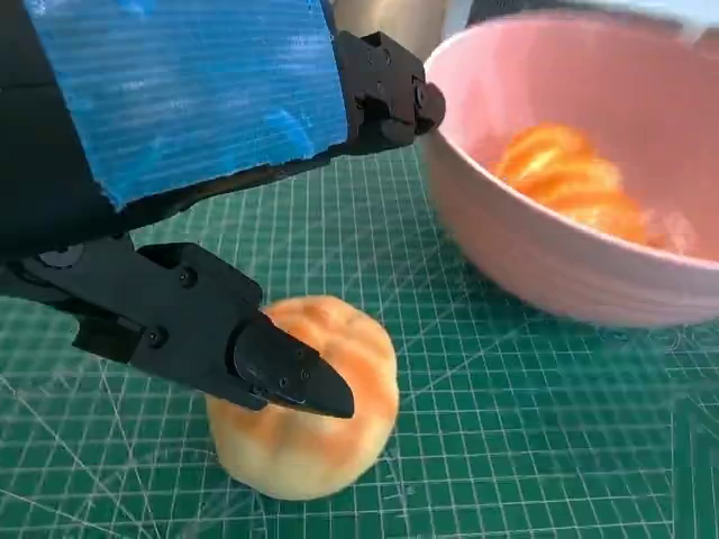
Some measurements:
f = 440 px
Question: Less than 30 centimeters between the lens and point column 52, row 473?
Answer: yes

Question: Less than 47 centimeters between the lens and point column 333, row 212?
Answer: yes

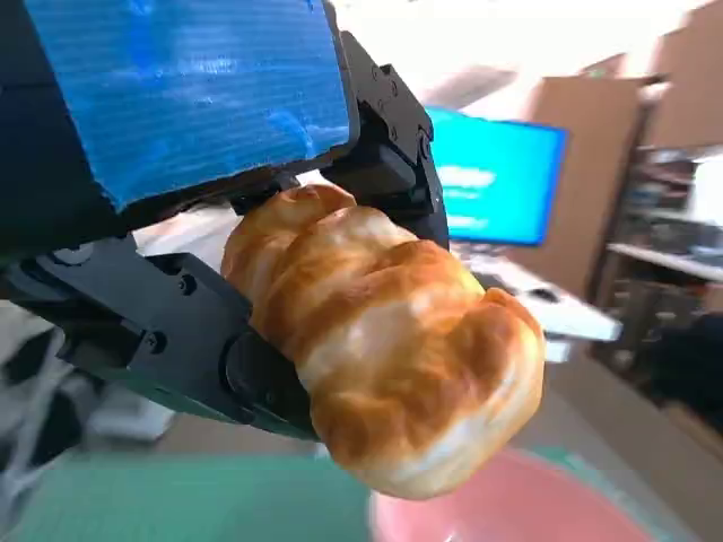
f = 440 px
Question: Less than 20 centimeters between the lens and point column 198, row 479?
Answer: no

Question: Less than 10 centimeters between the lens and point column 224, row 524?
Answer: no

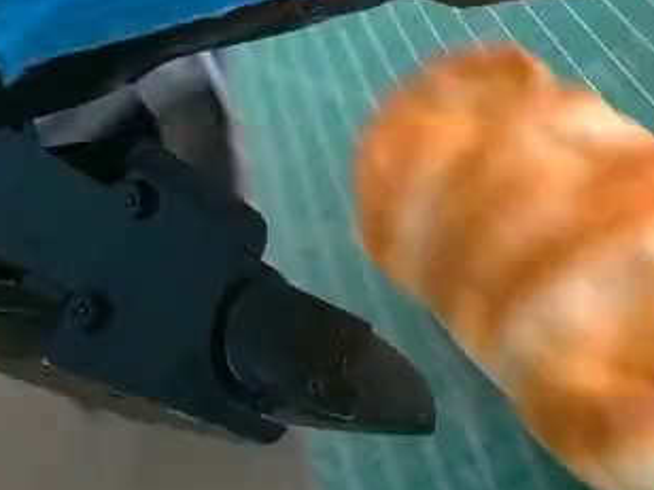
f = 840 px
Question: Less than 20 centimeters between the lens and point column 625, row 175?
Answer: yes

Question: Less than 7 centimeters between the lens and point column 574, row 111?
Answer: no

